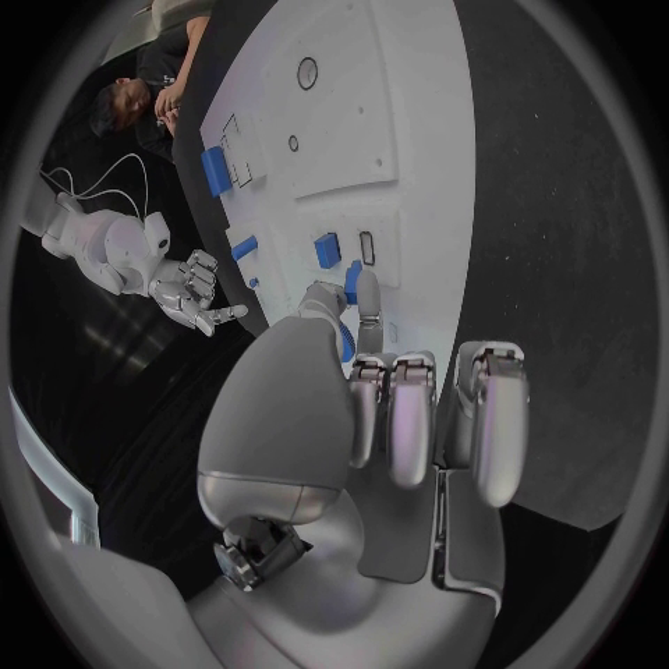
Measured from the camera, the farther of pixel <262, 296> and pixel <449, 310> is pixel <262, 296>.
Measured from the camera, the farther of pixel <409, 154> and pixel <269, 237> is pixel <269, 237>.
Measured from the camera, the farther of pixel <339, 213> and pixel <244, 233> is pixel <244, 233>.
The distance from the camera to pixel <261, 266> is twenty-seven centimetres.
